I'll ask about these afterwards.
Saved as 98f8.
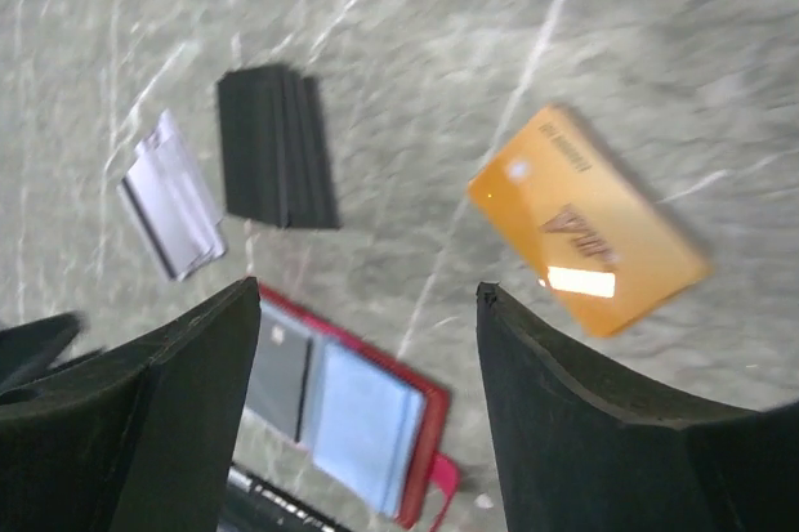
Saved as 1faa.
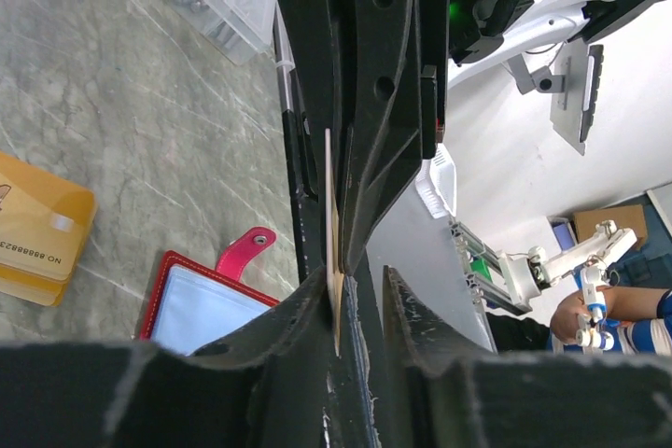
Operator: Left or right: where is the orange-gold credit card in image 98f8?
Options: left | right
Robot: right
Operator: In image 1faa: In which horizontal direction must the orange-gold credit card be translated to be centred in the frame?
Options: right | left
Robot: right
